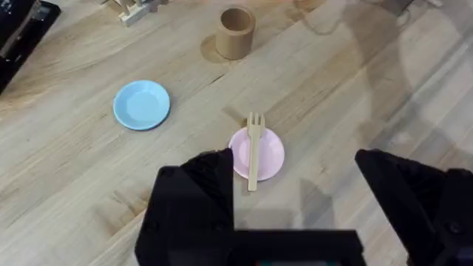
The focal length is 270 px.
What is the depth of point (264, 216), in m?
0.354
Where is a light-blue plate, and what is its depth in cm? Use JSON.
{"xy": [142, 105], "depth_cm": 39.3}
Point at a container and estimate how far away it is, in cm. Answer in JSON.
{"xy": [236, 32], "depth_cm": 38.6}
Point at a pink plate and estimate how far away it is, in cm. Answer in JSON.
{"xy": [267, 154], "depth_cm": 37.9}
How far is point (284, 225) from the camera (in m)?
0.353
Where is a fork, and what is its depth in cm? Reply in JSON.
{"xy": [253, 150], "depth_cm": 37.4}
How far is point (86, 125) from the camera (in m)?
0.380
